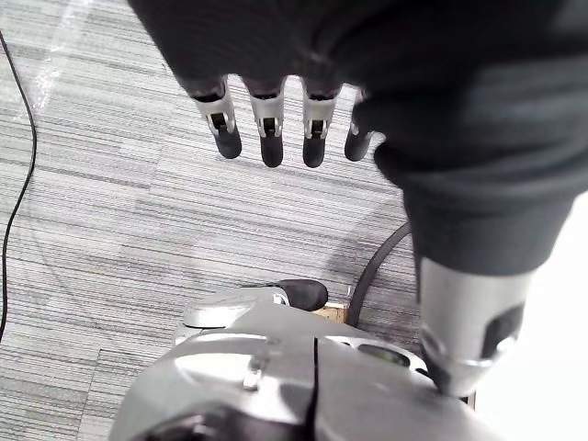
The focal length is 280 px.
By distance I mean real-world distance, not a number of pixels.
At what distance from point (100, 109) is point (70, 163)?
5.01 inches

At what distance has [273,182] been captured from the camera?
0.588 m

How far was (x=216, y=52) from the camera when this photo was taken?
79mm

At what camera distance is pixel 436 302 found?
0.076 m

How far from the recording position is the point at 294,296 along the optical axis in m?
0.517

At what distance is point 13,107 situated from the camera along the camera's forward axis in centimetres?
55.9

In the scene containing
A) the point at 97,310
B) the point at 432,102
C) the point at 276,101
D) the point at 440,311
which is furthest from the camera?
the point at 97,310

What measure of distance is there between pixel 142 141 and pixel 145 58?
0.650 feet

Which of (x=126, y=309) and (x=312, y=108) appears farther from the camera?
(x=126, y=309)

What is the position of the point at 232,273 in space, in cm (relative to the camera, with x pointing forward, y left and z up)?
(54.1, 13.4, -8.8)

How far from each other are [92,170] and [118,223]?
12.4 centimetres

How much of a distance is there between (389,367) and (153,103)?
68.1cm

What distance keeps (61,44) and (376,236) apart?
800mm

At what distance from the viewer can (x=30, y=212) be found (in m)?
0.526

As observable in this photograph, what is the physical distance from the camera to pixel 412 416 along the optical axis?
0.073m

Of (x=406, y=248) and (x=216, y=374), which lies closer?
(x=216, y=374)

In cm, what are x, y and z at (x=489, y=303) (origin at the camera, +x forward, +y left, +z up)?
(6.8, -4.6, -1.9)

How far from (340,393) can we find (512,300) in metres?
0.050

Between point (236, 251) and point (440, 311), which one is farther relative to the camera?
point (236, 251)

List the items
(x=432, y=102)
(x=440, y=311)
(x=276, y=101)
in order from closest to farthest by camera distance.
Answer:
(x=432, y=102) < (x=440, y=311) < (x=276, y=101)

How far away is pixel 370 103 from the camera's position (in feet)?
0.232

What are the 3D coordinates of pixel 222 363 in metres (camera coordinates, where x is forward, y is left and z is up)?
(0.081, 0.023, -0.039)

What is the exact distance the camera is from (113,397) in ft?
1.588
